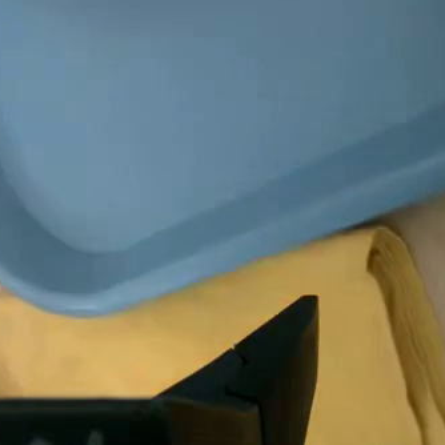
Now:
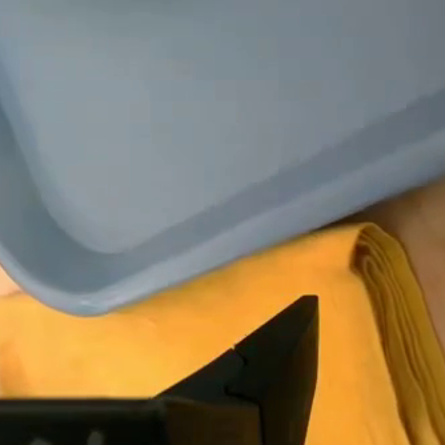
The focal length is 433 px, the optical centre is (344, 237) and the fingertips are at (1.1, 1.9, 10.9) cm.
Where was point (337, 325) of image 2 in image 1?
[349, 322]
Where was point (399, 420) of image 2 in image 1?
[406, 400]
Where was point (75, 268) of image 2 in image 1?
[65, 269]
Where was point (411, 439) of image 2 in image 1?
[417, 416]
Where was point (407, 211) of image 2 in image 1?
[412, 214]
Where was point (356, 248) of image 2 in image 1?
[371, 250]
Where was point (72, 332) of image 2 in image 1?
[64, 332]
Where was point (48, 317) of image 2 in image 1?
[35, 317]
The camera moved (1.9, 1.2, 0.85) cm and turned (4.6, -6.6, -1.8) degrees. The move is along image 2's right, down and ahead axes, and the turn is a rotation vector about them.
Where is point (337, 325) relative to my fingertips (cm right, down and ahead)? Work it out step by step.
In image 1: (349, 322)
Lens distortion: small
With the camera's turn undone = (349, 322) rotated by (-4.6, 6.6, 1.8) degrees = (396, 361)
Parallax in x = 396 - 337 = 59 px
Pixels from centre = 396 - 344 = 52 px
Depth = (focal length · move right - pixels from centre · move ahead) / parallax = (433 · 1.9 - 52 · 0.85) / 59 = (822.7 - 44.2) / 59 = 778.5 / 59 = 13.2 cm
Right of the camera = (x - centre x) · depth / focal length = (337 - 344) · 13.2 / 433 = -0.2 cm
Down from the camera = (y - centre y) · depth / focal length = (325 - 237) · 13.2 / 433 = 2.7 cm
From the fingertips = (right, down, depth) - fingertips = (-0.2, 2.7, 13.2) - (1.1, 1.9, 10.9) = (-1.3, 0.8, 2.3) cm
Would closing now pinch that exact spot? no
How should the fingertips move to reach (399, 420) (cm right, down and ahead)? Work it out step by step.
In image 1: (406, 400)
Lens distortion: small
With the camera's turn undone = (406, 400) rotated by (-4.6, 6.6, 1.8) degrees = (455, 448)
Parallax in x = 455 - 399 = 56 px
Pixels from centre = 455 - 344 = 111 px
Depth = (focal length · move right - pixels from centre · move ahead) / parallax = (433 · 1.9 - 111 · 0.85) / 56 = (822.7 - 94.35) / 56 = 728.35 / 56 = 13.0 cm
Right of the camera = (x - centre x) · depth / focal length = (399 - 344) · 13.0 / 433 = 1.7 cm
Down from the camera = (y - centre y) · depth / focal length = (420 - 237) · 13.0 / 433 = 5.5 cm
From the fingertips = (right, down, depth) - fingertips = (1.7, 5.5, 13.0) - (1.1, 1.9, 10.9) = (0.6, 3.6, 2.1) cm
Would closing now pinch that exact spot? no
